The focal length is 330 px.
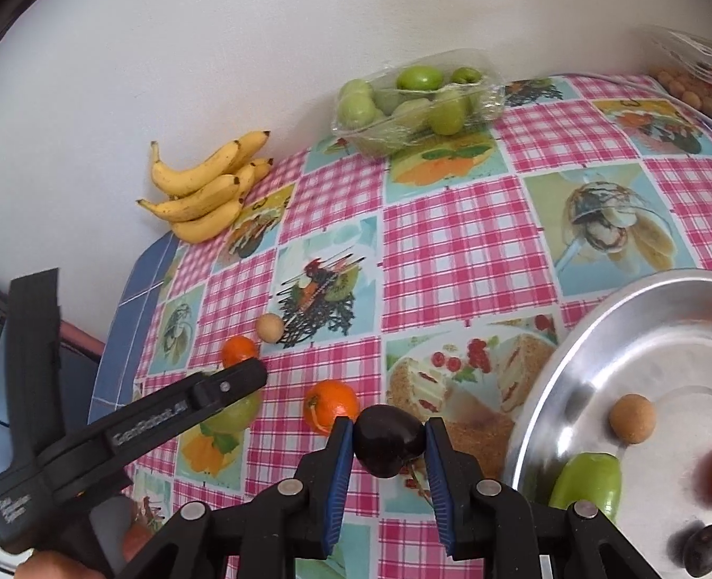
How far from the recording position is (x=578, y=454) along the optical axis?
114mm

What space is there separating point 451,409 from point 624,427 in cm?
10.3

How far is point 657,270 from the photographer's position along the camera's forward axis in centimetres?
14.7

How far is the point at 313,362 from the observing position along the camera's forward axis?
24.8 cm

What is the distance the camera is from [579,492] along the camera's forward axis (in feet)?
0.318

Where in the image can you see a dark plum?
[703, 551]

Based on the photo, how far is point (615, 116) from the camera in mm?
222

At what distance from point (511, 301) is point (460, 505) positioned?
0.156 metres

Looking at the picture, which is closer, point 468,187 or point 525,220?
point 525,220

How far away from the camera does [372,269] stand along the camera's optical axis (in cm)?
26.5

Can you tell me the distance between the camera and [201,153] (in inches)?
18.19

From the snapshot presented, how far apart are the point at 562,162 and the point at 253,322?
1.057 ft

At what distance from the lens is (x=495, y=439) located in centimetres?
15.6

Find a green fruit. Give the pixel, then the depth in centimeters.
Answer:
(591,483), 9.5 centimeters

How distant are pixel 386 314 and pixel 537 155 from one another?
0.643 ft

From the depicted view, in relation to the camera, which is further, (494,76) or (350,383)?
(494,76)

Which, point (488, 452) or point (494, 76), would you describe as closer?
point (488, 452)

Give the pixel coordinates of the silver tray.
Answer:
(697, 338)

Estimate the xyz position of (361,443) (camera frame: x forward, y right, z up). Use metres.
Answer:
(0.109, 0.001, -0.056)

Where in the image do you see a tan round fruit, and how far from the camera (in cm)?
(632, 418), 10.7 cm

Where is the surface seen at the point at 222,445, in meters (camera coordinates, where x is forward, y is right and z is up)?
(0.255, -0.126, -0.137)
